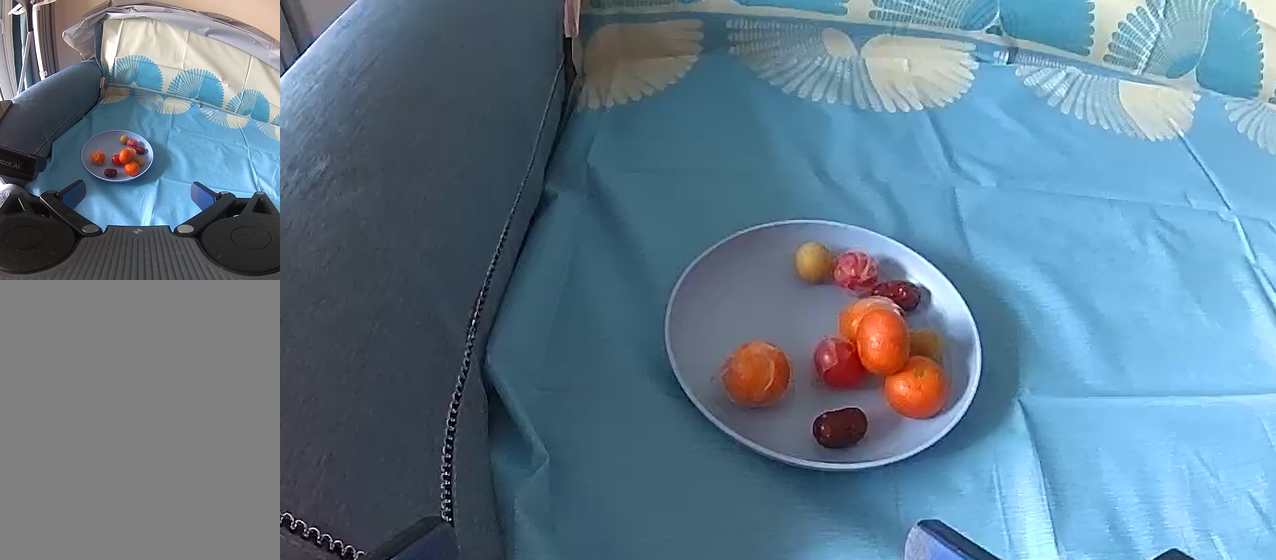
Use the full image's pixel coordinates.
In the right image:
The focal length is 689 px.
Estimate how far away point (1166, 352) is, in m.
0.427
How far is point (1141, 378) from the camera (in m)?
0.414
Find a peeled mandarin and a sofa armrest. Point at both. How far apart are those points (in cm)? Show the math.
Peeled mandarin: at (757, 371), depth ≈ 39.3 cm
Sofa armrest: at (372, 260), depth ≈ 32.1 cm
Gap across the image ≈ 20.8 cm
Depth gap = 39.3 - 32.1 = 7.2 cm
Total distance = √(gap across the image² + depth gap²) = √(20.8² + 7.2²) = 22.0 cm
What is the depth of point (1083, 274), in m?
0.480
